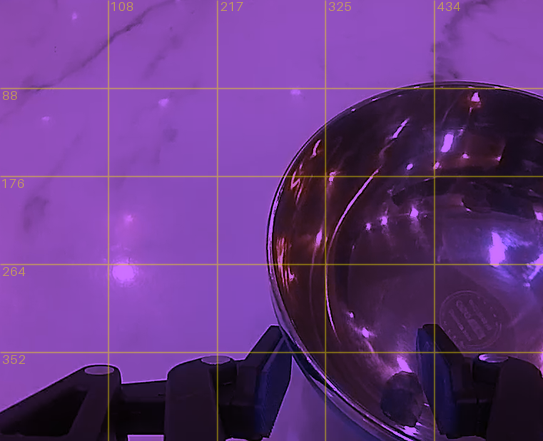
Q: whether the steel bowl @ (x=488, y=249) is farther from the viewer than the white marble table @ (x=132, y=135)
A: no
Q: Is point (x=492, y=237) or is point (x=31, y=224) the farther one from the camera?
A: point (x=31, y=224)
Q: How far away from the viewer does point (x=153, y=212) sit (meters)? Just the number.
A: 0.242
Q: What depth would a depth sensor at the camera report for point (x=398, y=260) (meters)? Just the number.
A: 0.166
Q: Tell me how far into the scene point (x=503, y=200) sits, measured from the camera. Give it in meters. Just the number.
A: 0.171
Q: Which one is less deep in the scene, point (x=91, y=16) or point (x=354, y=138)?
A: point (x=354, y=138)
